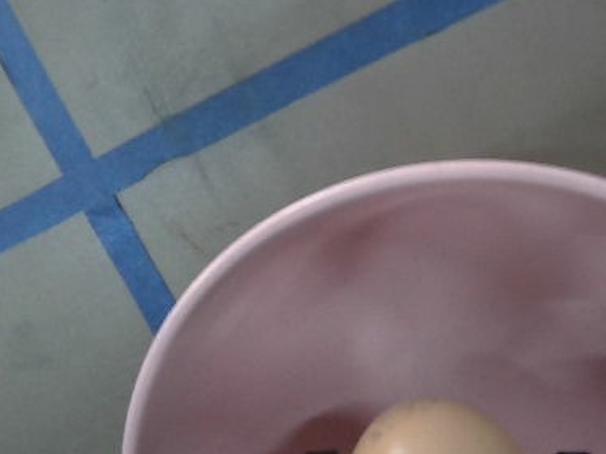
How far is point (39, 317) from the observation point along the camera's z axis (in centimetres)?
24.7

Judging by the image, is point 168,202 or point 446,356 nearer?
point 446,356

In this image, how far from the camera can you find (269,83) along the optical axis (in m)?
0.215

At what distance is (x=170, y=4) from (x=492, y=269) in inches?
4.65

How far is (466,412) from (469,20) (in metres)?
0.108

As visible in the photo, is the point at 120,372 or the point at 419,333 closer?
the point at 419,333

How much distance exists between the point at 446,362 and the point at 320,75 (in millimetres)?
89

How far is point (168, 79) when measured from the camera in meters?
0.223

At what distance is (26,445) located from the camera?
0.256 metres

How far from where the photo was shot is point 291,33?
21.2cm

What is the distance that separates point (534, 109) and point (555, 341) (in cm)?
6.4

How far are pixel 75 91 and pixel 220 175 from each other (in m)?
0.050

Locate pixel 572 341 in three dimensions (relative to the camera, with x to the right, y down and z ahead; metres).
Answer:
(0.073, 0.031, 0.196)

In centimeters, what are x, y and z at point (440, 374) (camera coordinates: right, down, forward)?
(3.9, 4.2, 20.8)

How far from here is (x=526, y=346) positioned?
201 mm

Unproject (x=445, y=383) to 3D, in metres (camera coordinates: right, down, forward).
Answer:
(0.040, 0.044, 0.208)

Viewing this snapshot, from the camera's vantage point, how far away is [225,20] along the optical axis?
21.6 cm

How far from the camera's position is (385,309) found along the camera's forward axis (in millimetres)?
206

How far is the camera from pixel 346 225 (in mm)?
191

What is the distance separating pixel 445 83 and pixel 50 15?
0.117 meters

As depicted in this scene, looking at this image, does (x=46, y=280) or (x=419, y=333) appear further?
(x=46, y=280)
